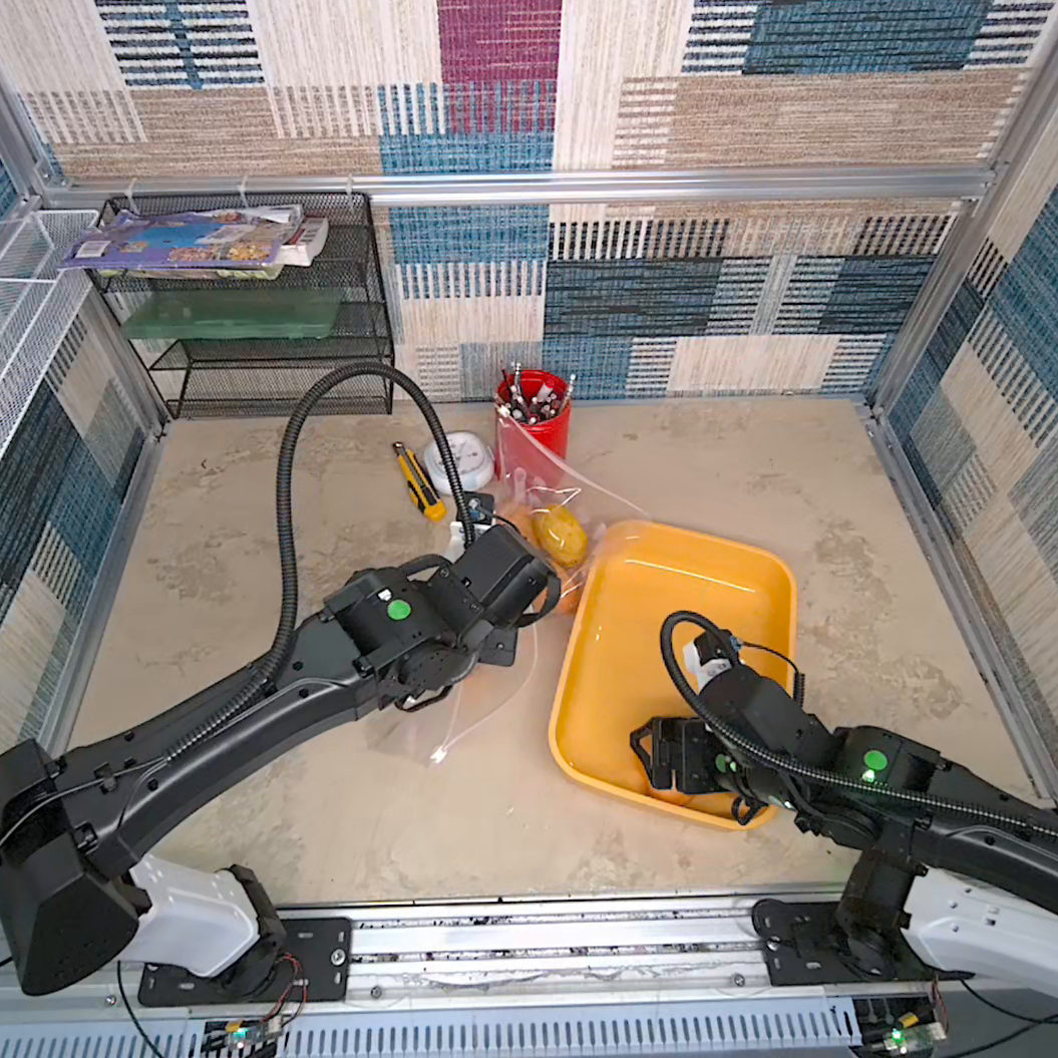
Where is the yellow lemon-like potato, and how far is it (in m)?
(560, 535), 0.956 m
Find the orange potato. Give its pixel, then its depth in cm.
(516, 511), 98.4 cm
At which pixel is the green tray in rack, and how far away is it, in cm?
(240, 314), 99.9 cm
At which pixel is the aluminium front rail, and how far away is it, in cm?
(456, 978), 74.4 cm
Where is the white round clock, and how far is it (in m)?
(470, 461), 1.119 m
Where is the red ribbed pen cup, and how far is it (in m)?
(533, 406), 1.015 m
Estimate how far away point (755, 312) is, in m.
1.150
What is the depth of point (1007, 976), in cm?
58.2
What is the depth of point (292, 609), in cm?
48.8
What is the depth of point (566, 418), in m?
1.033
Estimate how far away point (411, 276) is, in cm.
108.5
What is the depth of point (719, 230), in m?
1.045
